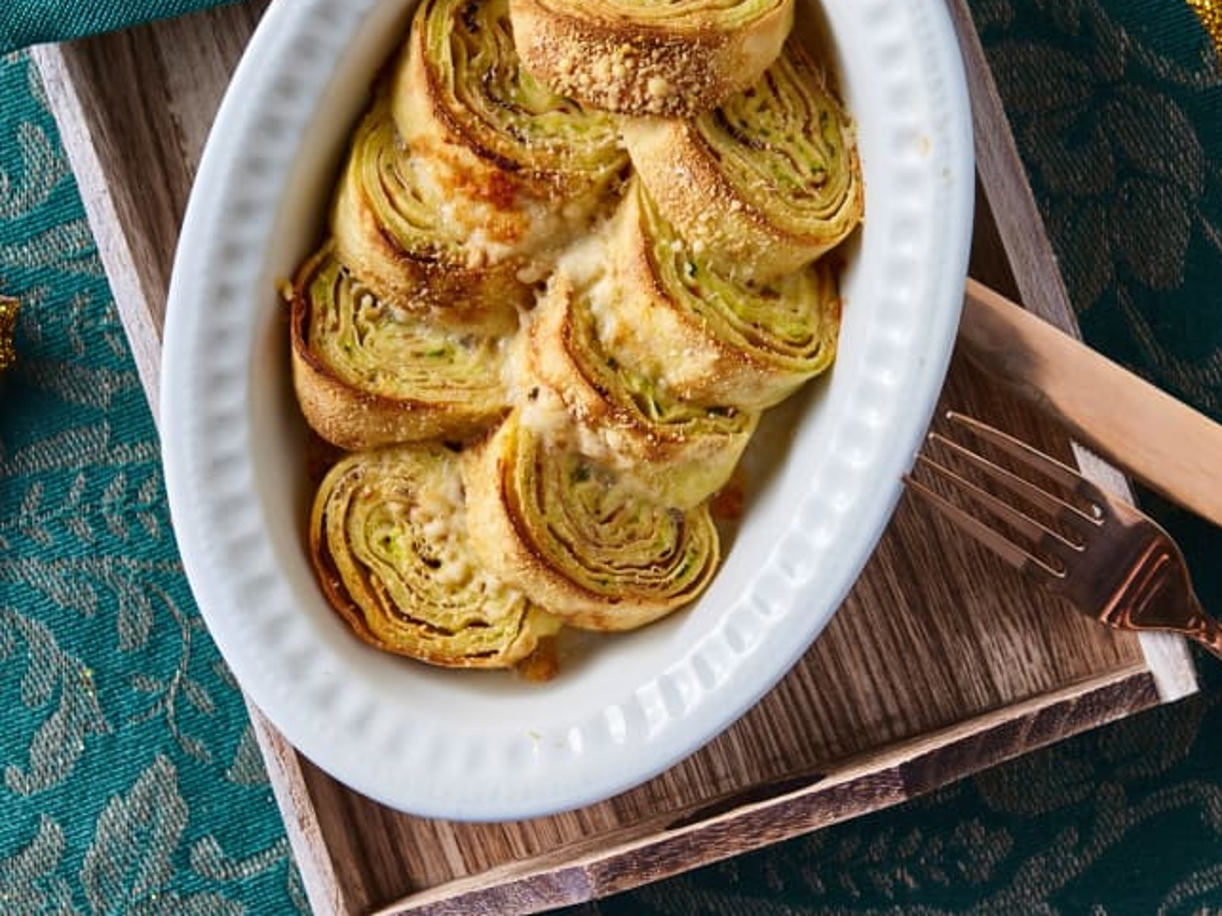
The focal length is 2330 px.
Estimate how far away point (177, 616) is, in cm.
61.9
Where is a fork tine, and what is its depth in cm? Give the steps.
Position in the image: (1015, 487)
Endpoints: (926, 436), (1095, 527)
Apparent span = √((1095 - 926)² + (527 - 436)²) = 192 px
Real span ≈ 4.4 cm
Distance from the camera = focal length × real span / apparent span = 2330 × 4.4 / 192 = 53.4 cm
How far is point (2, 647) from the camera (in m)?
0.62
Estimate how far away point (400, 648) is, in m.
0.53
